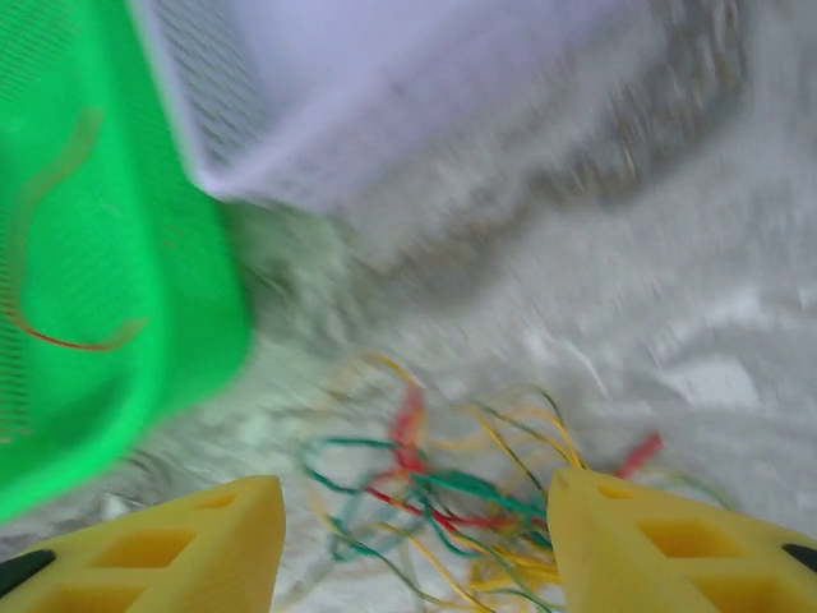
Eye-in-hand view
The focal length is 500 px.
end effector tip to the green basket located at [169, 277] distance ... 15.9 centimetres
